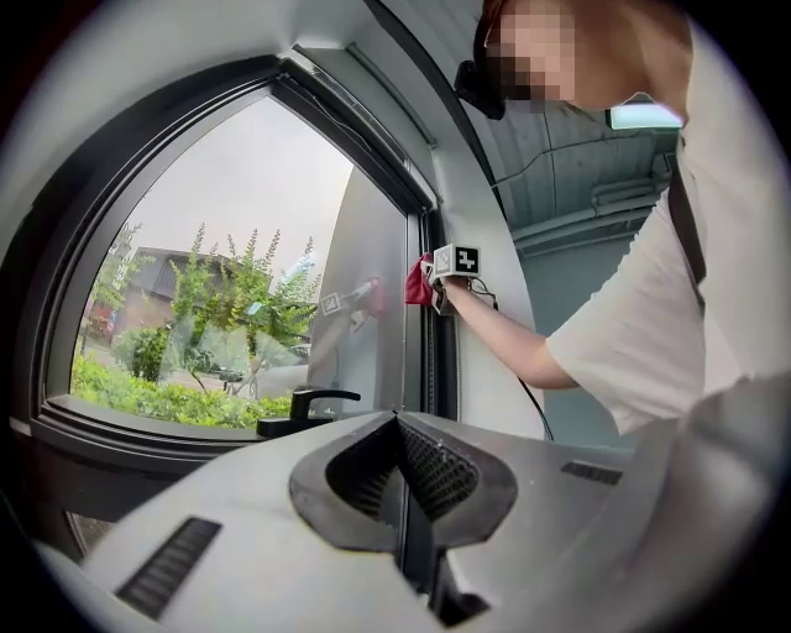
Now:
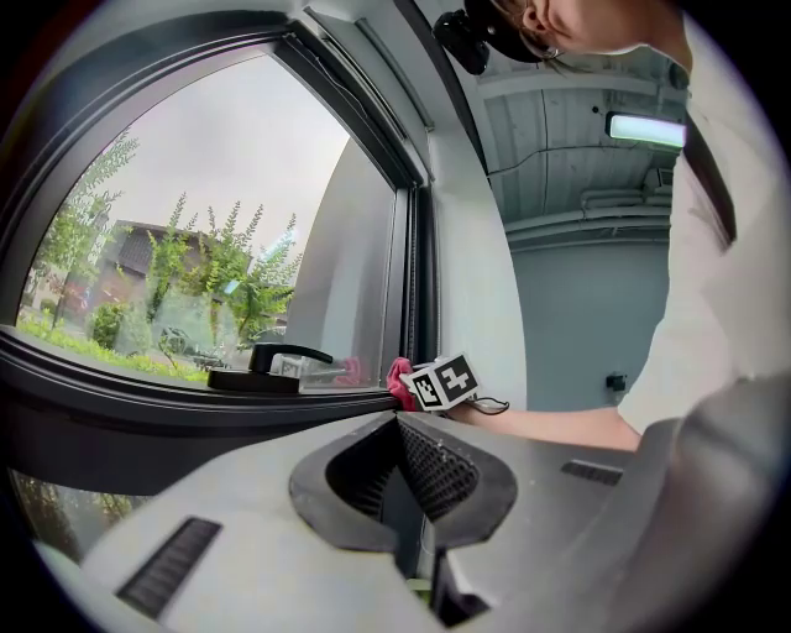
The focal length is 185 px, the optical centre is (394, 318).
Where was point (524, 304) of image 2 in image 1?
[543, 309]
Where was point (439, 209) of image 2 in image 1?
[450, 231]
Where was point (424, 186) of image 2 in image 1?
[433, 209]
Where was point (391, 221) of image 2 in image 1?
[404, 247]
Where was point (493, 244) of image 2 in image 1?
[505, 262]
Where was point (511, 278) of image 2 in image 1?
[523, 299]
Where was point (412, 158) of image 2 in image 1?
[417, 181]
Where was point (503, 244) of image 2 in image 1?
[515, 260]
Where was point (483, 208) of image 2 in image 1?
[492, 227]
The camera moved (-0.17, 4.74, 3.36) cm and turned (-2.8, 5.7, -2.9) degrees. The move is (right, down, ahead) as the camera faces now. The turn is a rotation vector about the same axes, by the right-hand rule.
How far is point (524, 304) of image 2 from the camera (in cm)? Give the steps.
Same point in image 1: (543, 309)
Lens distortion: too large to triangulate
Estimated depth ≈ 198.9 cm
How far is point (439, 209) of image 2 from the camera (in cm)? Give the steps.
Same point in image 1: (450, 231)
Lens distortion: too large to triangulate
Estimated depth ≈ 63.4 cm
